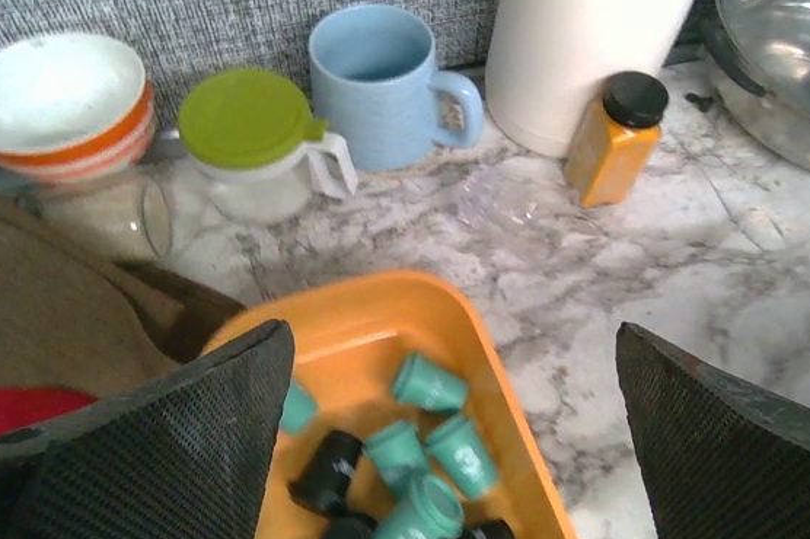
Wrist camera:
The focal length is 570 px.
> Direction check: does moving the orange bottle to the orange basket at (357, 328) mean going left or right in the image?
left
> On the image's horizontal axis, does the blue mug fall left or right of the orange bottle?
left
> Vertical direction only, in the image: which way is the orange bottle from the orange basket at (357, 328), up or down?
up
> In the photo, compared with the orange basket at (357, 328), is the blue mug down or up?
up
